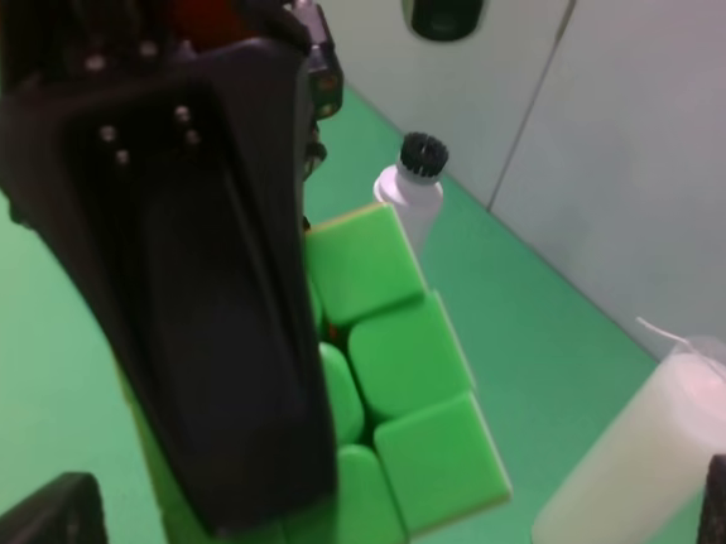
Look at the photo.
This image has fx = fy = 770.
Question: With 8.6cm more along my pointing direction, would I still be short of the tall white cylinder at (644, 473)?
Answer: Yes.

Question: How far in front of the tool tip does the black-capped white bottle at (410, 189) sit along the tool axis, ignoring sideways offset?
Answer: 31.7cm.

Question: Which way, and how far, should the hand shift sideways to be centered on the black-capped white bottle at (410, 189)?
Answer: 2.7cm right.

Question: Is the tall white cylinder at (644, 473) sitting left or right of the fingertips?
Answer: Right.

